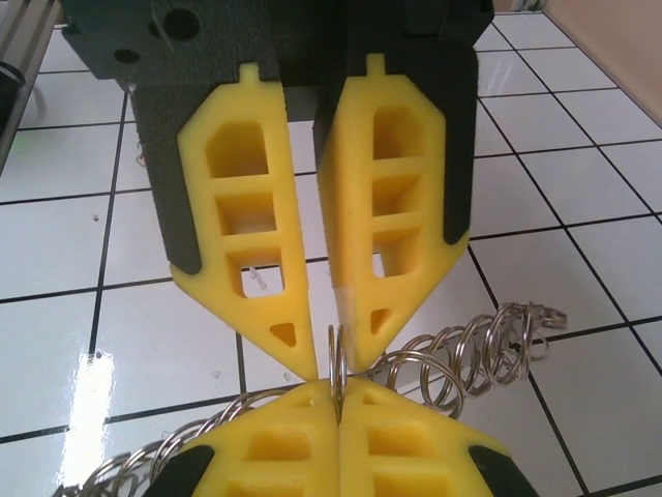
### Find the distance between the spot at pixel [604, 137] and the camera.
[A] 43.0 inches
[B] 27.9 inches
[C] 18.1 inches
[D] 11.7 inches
C

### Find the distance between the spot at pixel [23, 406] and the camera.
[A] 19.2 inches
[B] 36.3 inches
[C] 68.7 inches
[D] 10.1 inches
D

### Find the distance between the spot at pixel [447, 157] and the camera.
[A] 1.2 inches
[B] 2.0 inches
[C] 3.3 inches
C

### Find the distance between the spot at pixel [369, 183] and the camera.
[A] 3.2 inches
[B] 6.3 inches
A

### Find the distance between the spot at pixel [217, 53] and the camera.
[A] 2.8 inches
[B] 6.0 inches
A

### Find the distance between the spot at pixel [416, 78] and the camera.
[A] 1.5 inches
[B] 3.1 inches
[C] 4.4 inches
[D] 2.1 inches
B

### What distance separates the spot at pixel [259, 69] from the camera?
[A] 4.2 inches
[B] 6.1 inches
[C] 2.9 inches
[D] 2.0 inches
C

